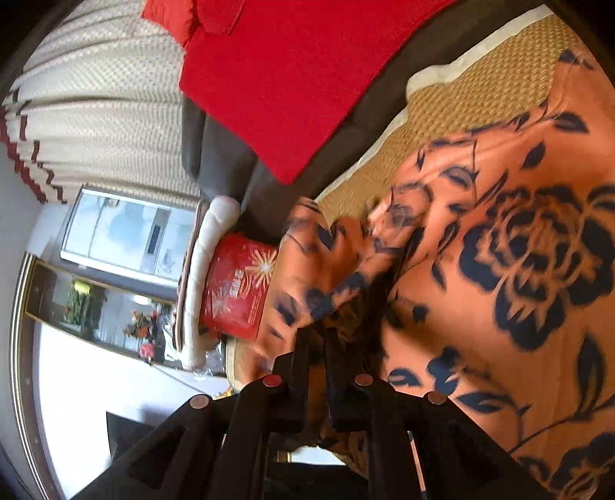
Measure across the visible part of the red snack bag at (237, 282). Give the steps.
Actual size ≈ 26.5 cm
Endpoints: (225, 331), (248, 239)
Apparent size = √((248 - 225)² + (331 - 239)²) = 95 px
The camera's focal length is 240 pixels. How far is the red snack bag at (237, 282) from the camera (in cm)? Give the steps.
Distance from the camera = focal length · actual size / apparent size = 240 · 26.5 / 95 = 66.9 cm
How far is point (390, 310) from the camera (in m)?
0.13
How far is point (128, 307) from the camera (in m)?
1.24
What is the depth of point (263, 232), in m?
0.69
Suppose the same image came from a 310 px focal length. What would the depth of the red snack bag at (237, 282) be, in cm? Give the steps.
Distance from the camera = focal length · actual size / apparent size = 310 · 26.5 / 95 = 86.5 cm
